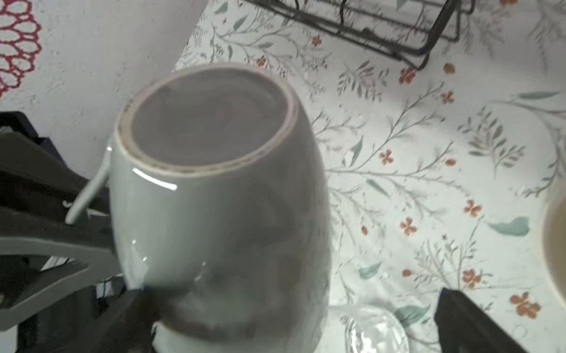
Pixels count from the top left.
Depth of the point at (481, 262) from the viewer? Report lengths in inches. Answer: 10.4
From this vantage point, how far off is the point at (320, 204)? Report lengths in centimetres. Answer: 10.5
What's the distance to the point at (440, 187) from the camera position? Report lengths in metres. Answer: 0.287
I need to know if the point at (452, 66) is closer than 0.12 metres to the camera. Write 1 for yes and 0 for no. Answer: 0
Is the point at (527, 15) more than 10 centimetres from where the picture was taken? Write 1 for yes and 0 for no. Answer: 1
